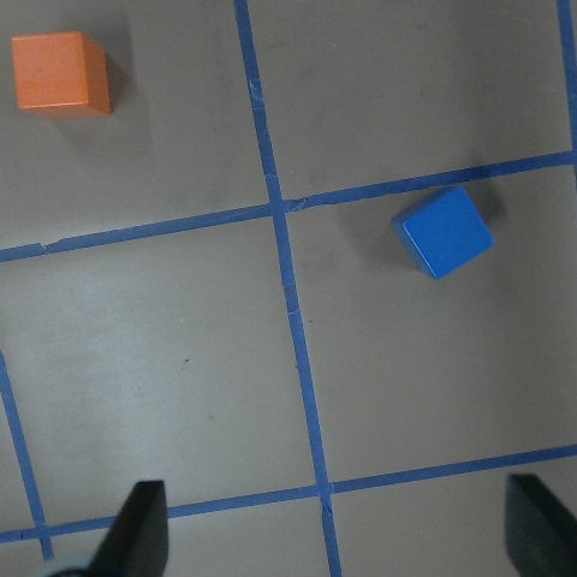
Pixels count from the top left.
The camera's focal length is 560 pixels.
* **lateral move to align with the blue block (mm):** right: 93
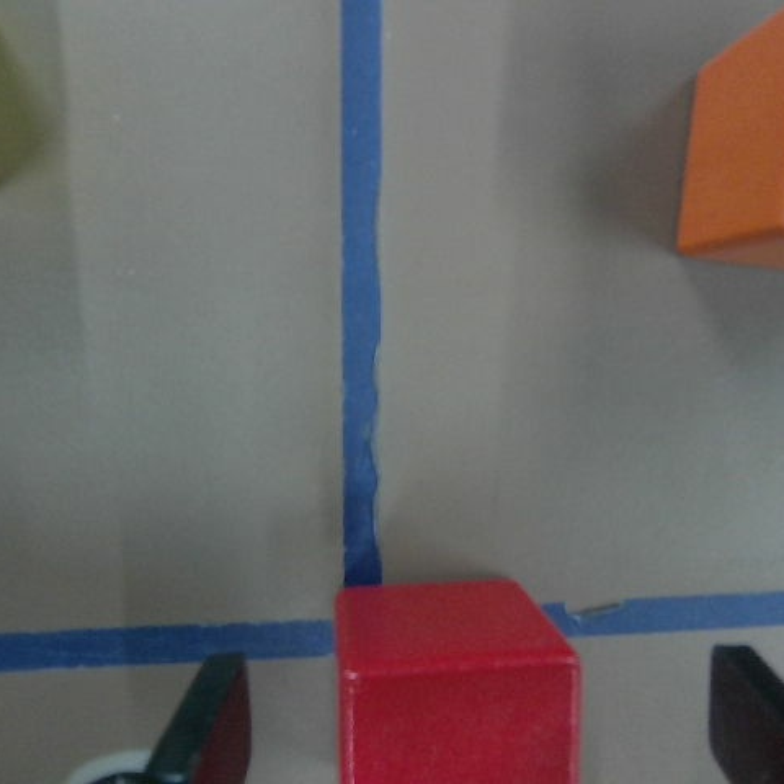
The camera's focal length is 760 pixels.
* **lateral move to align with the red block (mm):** left: 3
